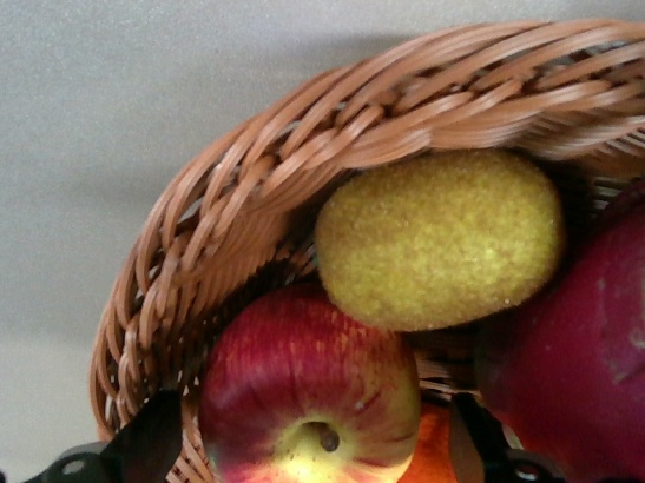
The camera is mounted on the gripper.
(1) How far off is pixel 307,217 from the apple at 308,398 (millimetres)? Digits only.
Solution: 54
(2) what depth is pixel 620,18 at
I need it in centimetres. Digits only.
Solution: 13.7
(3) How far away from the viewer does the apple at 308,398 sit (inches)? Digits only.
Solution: 4.9
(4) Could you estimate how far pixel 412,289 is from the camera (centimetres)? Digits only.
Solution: 10.7
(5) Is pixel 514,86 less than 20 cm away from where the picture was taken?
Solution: Yep
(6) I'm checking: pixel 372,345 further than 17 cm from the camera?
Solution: Nope
